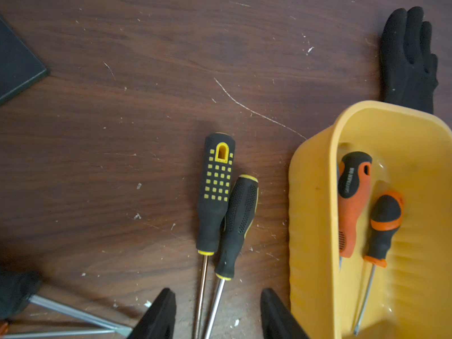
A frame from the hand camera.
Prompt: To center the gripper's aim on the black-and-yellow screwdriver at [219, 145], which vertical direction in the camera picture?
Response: up

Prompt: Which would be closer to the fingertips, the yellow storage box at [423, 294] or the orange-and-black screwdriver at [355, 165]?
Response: orange-and-black screwdriver

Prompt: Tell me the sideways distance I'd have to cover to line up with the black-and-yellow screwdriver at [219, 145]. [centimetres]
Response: right 0.3

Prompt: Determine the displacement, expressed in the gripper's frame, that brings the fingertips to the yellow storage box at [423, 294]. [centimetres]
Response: right 21.9, down 10.0, forward 6.6

